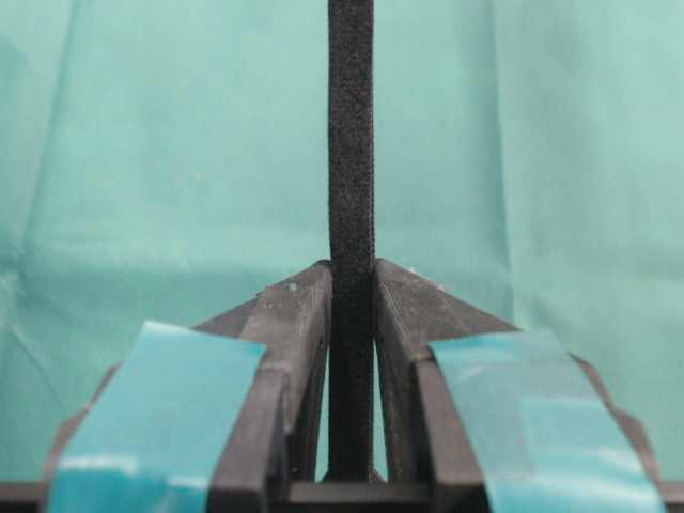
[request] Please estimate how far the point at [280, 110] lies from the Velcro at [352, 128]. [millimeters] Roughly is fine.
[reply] 220 mm
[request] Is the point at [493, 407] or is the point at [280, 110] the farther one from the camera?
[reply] The point at [280, 110]
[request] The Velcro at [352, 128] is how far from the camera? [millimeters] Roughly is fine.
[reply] 141 mm
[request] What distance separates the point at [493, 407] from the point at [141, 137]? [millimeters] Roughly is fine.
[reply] 308 mm
